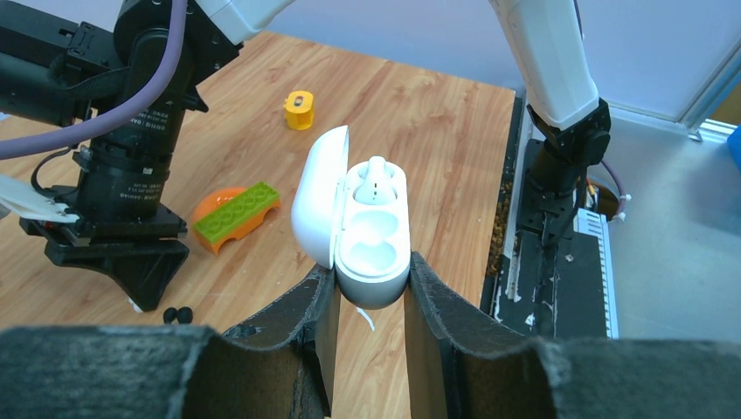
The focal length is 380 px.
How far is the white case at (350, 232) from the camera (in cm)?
13.2
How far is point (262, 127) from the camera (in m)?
0.582
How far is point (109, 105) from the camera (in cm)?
27.2
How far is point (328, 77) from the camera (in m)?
0.701
